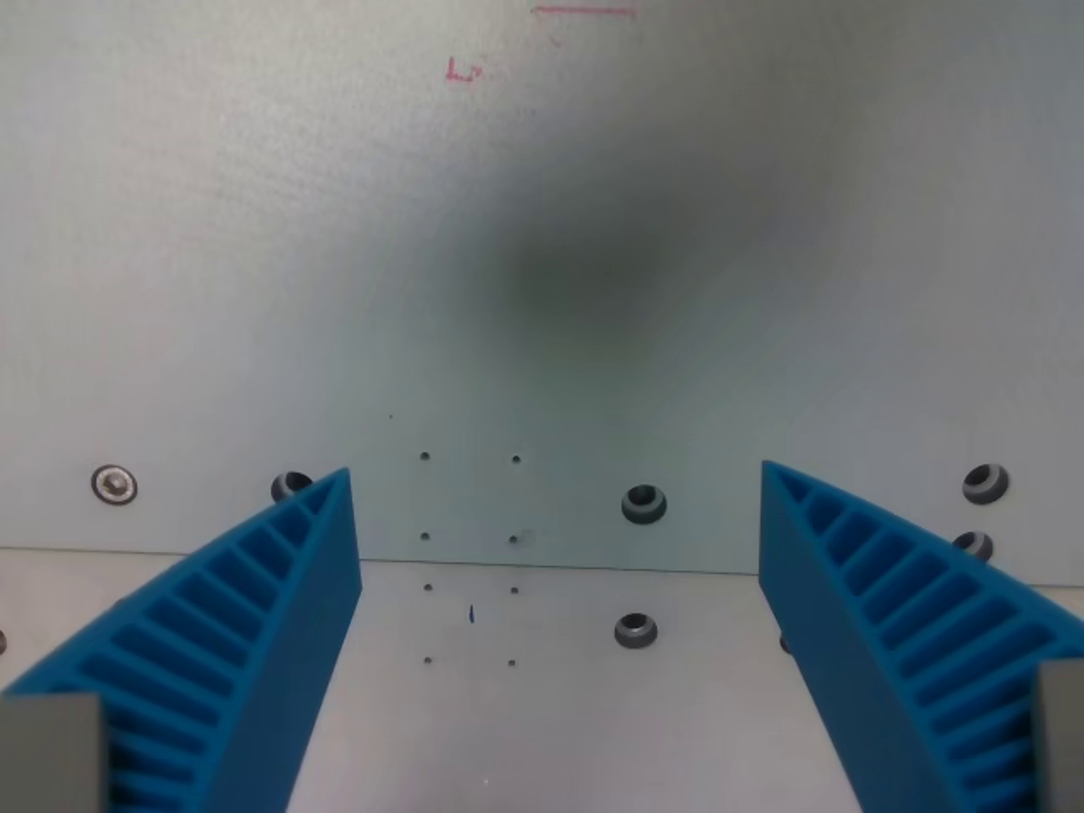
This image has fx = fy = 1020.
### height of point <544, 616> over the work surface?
0 millimeters.

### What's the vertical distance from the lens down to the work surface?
358 millimeters.

